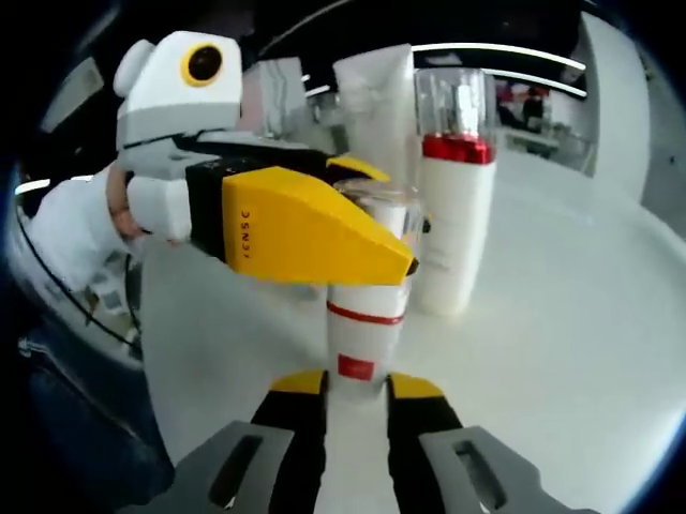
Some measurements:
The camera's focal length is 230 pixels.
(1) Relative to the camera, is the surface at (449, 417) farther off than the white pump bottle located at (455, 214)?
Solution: no
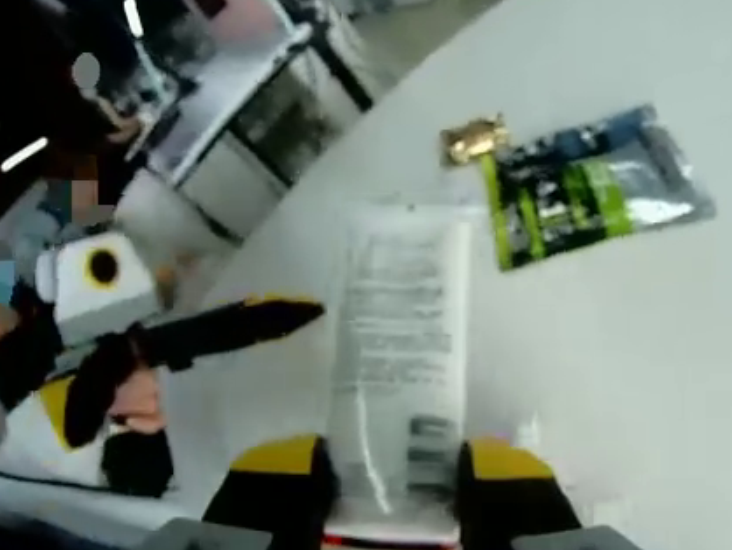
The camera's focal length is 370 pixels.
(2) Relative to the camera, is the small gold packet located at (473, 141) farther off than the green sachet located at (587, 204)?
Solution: yes
